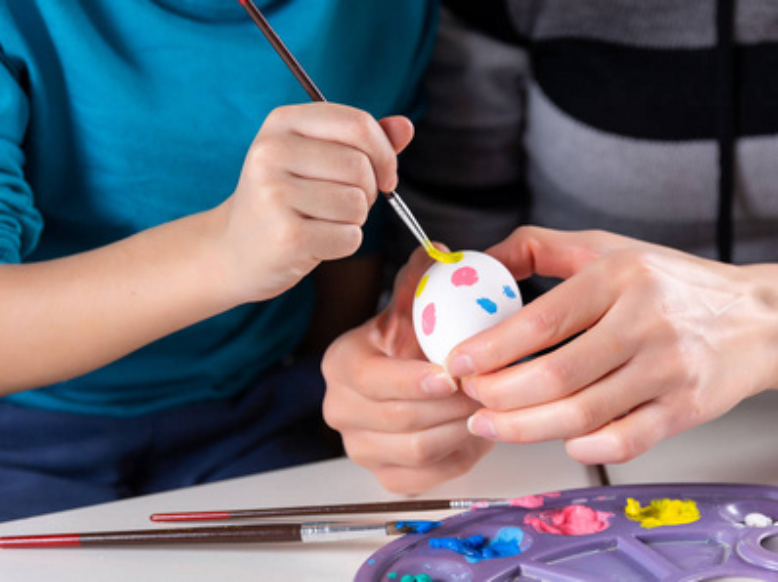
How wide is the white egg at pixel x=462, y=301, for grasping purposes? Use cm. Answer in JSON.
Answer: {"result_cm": 5}
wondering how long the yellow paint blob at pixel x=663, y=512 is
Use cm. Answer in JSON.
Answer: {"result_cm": 3}
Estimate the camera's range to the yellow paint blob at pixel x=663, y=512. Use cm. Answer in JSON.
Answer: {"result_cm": 61}
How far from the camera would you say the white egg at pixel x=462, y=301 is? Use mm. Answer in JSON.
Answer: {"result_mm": 617}
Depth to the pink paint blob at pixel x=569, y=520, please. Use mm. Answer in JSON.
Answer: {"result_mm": 606}
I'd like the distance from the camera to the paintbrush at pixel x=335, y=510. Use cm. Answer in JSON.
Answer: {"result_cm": 63}
